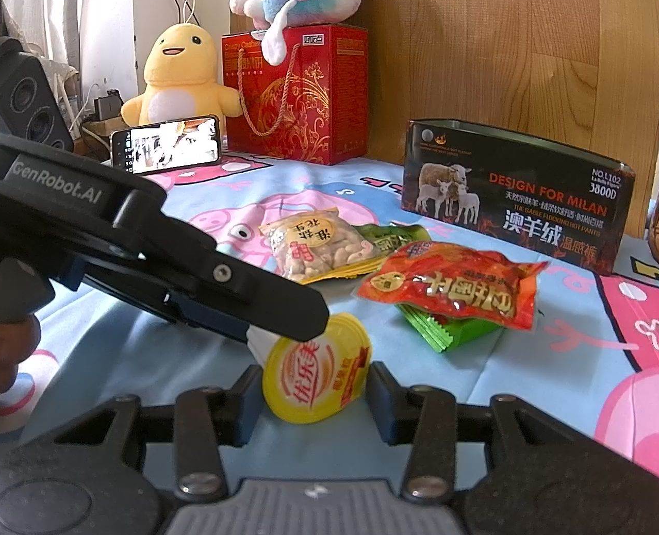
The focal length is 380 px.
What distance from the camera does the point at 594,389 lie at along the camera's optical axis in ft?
0.481

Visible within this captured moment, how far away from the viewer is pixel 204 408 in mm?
78

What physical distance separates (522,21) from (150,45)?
704mm

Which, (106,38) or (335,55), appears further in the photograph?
(106,38)

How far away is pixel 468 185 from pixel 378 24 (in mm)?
341

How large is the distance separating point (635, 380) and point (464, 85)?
1.393ft

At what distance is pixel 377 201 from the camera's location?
0.363m

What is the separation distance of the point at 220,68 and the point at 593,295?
57.9 cm

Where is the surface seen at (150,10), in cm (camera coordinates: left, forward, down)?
(37.0, 62.1, -55.5)

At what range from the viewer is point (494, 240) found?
0.294m

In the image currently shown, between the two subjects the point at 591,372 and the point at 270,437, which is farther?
the point at 591,372

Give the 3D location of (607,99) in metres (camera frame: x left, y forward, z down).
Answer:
(-0.329, 0.335, -0.201)

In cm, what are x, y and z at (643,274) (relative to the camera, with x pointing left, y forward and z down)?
(-27.2, 25.2, 0.2)

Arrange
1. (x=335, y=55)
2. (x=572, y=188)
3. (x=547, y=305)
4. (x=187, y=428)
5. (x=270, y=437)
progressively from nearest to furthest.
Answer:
1. (x=187, y=428)
2. (x=270, y=437)
3. (x=547, y=305)
4. (x=572, y=188)
5. (x=335, y=55)

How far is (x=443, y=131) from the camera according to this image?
0.973ft

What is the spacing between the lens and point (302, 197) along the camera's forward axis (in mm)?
364

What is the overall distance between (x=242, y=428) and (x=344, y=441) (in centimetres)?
6.0

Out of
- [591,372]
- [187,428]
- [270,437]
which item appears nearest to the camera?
[187,428]

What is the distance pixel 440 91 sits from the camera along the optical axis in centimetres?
47.5

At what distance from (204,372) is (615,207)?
290mm

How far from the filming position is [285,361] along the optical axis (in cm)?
12.4

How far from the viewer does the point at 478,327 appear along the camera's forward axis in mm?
177

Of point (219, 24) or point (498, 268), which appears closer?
point (498, 268)
